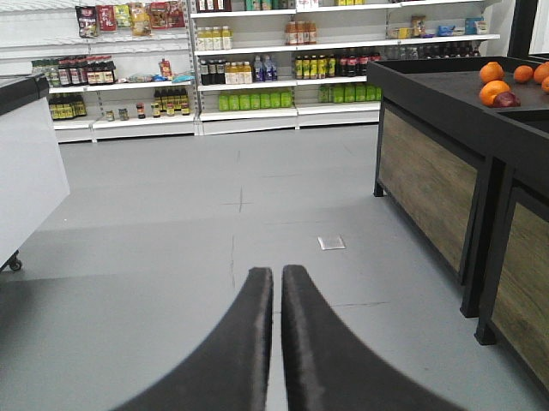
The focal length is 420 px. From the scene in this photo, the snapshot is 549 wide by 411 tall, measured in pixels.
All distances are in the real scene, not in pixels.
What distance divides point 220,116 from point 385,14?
1.834m

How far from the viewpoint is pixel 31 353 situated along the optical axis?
1.454 metres

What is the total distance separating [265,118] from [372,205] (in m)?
1.812

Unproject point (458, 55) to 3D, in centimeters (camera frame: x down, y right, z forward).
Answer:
(-127.0, 171.9, 395.6)

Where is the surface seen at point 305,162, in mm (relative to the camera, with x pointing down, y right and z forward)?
(-219, 243, 3119)

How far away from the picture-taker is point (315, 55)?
3986mm

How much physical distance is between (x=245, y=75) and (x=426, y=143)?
2450 mm

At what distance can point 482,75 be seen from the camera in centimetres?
185.3

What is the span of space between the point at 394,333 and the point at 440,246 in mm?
419

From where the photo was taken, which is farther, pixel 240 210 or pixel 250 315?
pixel 240 210

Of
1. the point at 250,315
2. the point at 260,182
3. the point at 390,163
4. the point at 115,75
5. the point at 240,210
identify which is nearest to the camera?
the point at 250,315

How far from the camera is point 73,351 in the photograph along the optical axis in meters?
1.453

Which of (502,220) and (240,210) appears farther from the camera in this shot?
(240,210)

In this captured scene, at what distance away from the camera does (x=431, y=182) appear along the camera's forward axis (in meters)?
1.691

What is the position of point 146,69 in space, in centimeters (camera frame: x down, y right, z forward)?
(-116.6, -120.3, 405.9)

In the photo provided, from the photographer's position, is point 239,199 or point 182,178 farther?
point 182,178

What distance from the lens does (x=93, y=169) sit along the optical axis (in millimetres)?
3195

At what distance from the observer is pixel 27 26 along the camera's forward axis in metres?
3.850

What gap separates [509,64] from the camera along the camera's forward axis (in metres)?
2.142

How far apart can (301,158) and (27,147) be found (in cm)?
198.8

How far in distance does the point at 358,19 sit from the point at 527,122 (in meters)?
3.203

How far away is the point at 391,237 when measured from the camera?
6.694ft

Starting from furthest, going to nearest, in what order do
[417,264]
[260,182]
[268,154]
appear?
[268,154], [260,182], [417,264]
